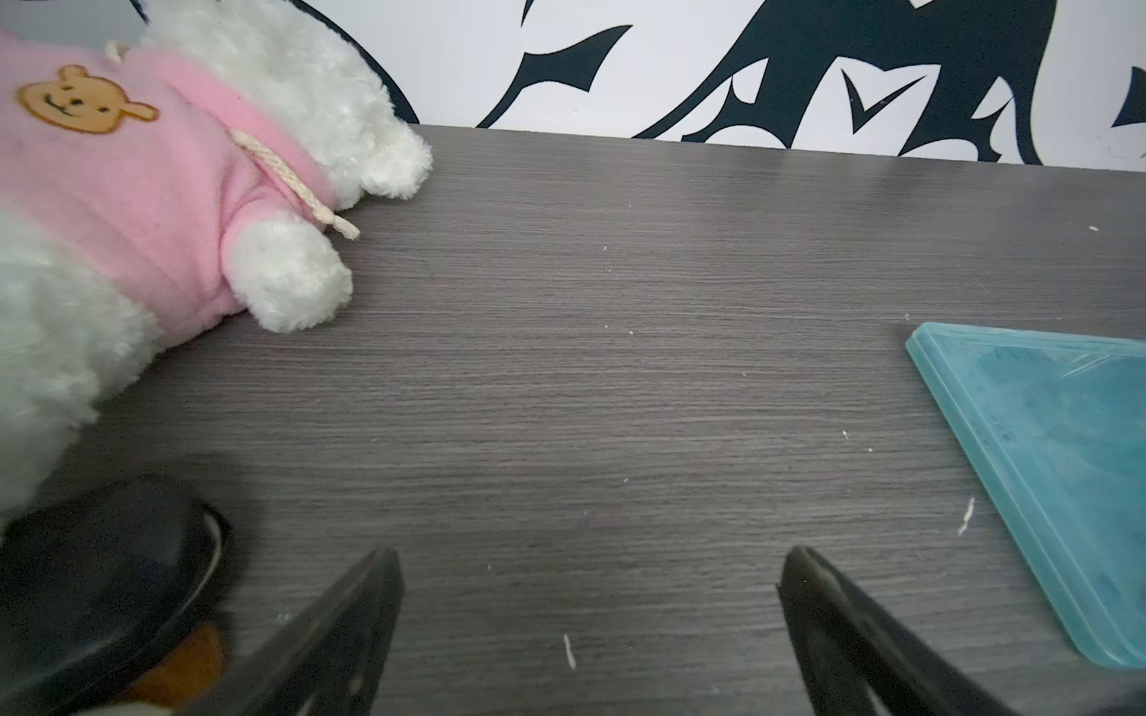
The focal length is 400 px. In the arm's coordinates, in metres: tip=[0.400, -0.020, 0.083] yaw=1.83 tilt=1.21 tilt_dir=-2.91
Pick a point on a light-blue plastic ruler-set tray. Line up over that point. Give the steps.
Light-blue plastic ruler-set tray: at (1040, 398)
Going straight down, the gripper lands at: (566, 627)
Offset right in the image ~ 0.269 m
Offset up in the image ~ 0.107 m
Image right, in the arm's axes = (cos(yaw), sin(yaw)) = (cos(1.83), sin(1.83)) = (-0.256, 0.967)
Image up, in the arm's axes = (-sin(yaw), cos(yaw)) = (-0.967, -0.256)
Move = offset right * image right + offset up * image up = 0.269 * (-0.256, 0.967) + 0.107 * (-0.967, -0.256) = (-0.172, 0.233) m
New position = tip + move = (0.400, -0.020) + (-0.172, 0.233) = (0.228, 0.213) m
Distance to move = sqrt((-0.172)**2 + 0.233**2) = 0.290 m
Lined up before the move (within 0.02 m)? 0.290 >= 0.02, so no
